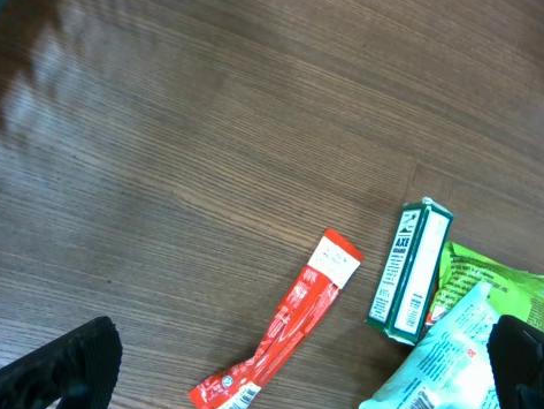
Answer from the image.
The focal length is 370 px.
Tell me how far into the scene pixel (181, 70) sits, measured from the camera. Reply in plain English.
Pixel (181, 70) sits 26.9 cm from the camera.
the depth at pixel (217, 293)? Reply in plain English.
The camera is separated from pixel (217, 293) by 25.6 cm.
Quick check: how far is pixel (117, 61) from pixel (39, 82)? Reply in plain English.
The straight-line distance between pixel (117, 61) and pixel (39, 82) is 4.9 cm.
What's the range from the camera to pixel (309, 145)? Reply in plain English.
Relative to the camera, pixel (309, 145) sits at a depth of 27.9 cm.
